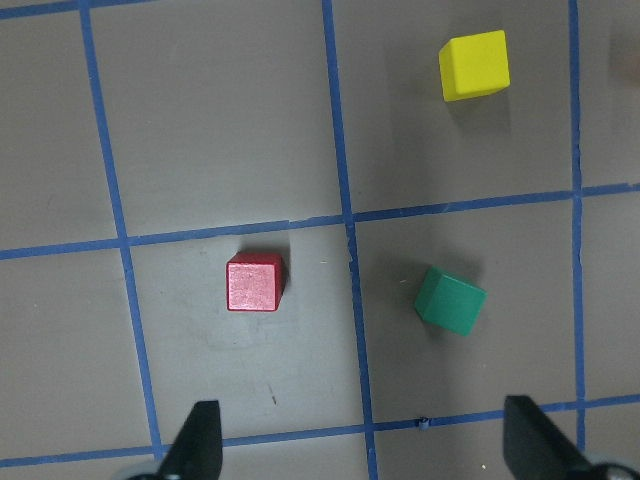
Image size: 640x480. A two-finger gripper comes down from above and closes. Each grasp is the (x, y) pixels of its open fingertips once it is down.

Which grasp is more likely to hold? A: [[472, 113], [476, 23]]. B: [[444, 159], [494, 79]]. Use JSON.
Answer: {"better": "A", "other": "finger_hits_object"}

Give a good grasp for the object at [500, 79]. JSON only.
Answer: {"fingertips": [[465, 112], [474, 25]]}

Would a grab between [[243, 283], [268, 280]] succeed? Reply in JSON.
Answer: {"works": false, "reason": "too_narrow"}

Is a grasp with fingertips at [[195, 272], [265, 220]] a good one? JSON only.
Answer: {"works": false, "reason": "slips"}

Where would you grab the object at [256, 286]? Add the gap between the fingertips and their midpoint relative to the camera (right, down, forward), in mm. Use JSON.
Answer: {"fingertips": [[221, 280], [290, 280]], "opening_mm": 70, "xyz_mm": [-68, 40, 471]}

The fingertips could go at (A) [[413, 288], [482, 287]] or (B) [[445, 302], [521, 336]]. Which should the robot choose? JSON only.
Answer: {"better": "A", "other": "finger_hits_object"}

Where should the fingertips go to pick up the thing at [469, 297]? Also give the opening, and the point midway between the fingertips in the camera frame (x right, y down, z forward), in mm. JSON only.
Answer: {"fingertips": [[408, 283], [482, 315]], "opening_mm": 85, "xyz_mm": [127, 59, 478]}

